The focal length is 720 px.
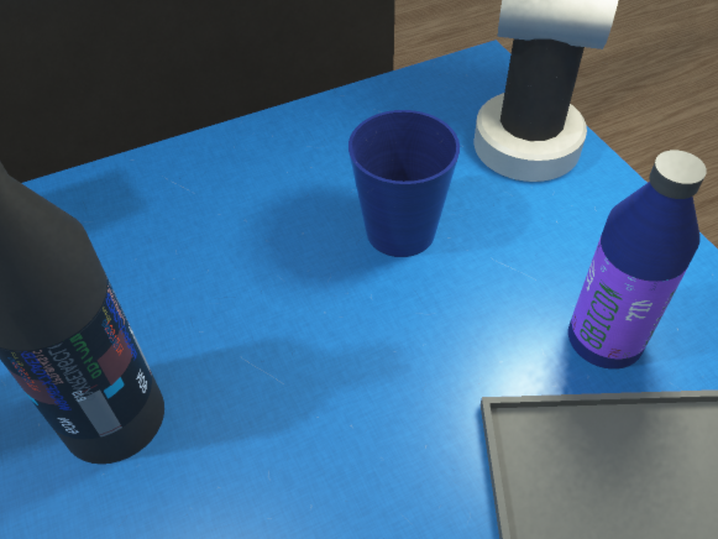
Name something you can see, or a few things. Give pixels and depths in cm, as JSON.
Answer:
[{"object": "cup", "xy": [403, 158], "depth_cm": 63.5}, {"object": "bottle", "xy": [29, 278], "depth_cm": 37.1}]

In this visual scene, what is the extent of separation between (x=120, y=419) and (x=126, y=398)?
0.018m

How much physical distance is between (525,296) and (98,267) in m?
0.350

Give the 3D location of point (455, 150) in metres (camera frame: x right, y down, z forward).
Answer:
(0.078, -0.096, 0.576)

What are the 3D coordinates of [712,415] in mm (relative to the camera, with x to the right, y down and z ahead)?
(262, 108, 528)

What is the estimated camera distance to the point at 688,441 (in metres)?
0.516

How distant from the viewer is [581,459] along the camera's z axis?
0.509m

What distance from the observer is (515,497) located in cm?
49.2

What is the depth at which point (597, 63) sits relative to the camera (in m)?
1.882

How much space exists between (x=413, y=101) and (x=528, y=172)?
0.166 meters

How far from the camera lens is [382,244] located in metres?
0.626

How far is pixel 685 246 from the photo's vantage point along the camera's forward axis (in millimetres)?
456

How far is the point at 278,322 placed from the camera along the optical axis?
23.38 inches

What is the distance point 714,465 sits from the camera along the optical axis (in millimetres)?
504
